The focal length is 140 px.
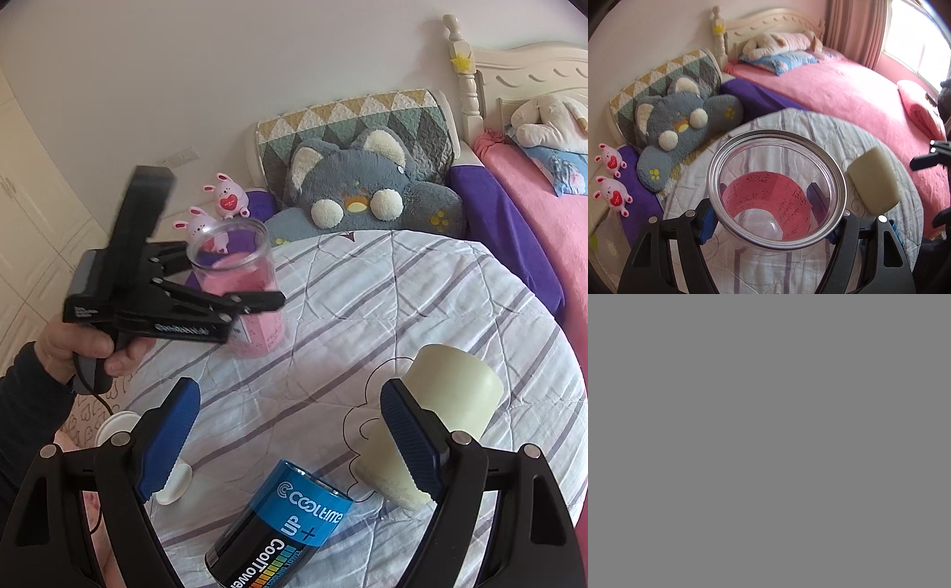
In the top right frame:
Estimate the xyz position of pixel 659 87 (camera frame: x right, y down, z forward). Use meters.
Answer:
(-0.548, -0.318, 0.510)

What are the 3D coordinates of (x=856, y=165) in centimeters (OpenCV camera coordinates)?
(14.3, 2.6, 18.7)

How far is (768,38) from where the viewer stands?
0.785m

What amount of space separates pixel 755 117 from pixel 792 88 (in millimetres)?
270

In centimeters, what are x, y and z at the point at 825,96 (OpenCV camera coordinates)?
(31.4, -27.4, 65.9)

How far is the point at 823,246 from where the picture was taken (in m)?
0.153

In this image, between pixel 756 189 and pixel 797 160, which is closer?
pixel 756 189

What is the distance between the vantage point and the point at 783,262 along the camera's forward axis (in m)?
0.141

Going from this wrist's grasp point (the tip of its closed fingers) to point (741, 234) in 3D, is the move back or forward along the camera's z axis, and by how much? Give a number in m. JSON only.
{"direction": "back", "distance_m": 0.072}

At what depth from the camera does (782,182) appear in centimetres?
11.3

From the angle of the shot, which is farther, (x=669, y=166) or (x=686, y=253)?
(x=669, y=166)

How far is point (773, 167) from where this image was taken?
0.225 m

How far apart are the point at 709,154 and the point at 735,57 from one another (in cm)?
98.0

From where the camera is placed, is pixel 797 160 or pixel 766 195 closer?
pixel 766 195

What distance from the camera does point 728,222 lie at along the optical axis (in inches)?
2.54

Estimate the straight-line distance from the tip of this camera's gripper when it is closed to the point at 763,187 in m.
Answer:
0.011

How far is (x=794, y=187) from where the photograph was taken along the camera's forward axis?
4.28 inches

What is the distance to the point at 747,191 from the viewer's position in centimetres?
12.1

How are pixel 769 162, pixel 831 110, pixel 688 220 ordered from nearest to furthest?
pixel 688 220
pixel 769 162
pixel 831 110

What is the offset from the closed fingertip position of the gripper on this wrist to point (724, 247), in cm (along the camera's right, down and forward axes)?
(-5.8, 10.3, 2.1)

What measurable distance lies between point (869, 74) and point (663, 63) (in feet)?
6.489

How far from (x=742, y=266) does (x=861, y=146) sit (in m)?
0.327

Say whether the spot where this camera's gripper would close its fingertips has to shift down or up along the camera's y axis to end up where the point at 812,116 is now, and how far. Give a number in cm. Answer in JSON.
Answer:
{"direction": "up", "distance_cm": 11.4}

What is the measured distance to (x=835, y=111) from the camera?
58.6 cm

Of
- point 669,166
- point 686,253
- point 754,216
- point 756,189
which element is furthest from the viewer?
point 669,166

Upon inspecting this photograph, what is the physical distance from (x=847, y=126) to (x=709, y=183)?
33.8cm

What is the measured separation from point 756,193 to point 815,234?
2.81 inches
